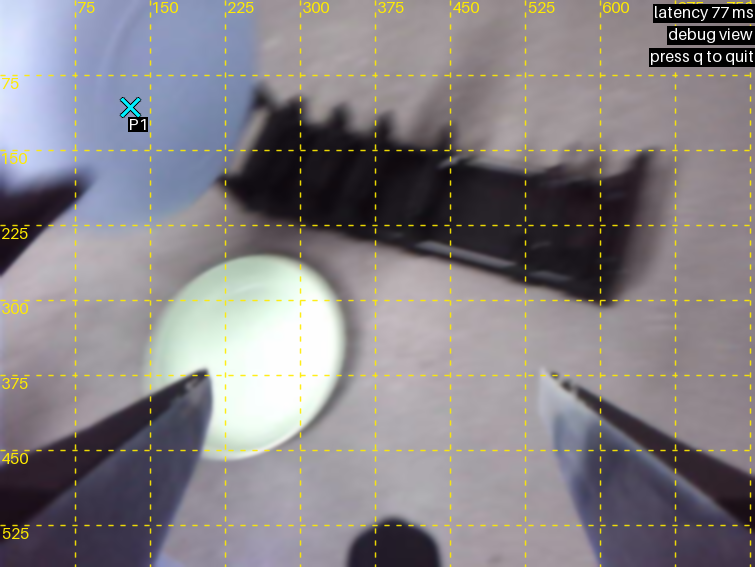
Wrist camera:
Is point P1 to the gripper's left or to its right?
For point P1, it's left.

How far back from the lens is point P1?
Estimated at 28.7 cm.

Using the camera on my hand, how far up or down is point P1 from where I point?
A correction of 5.6 cm up.

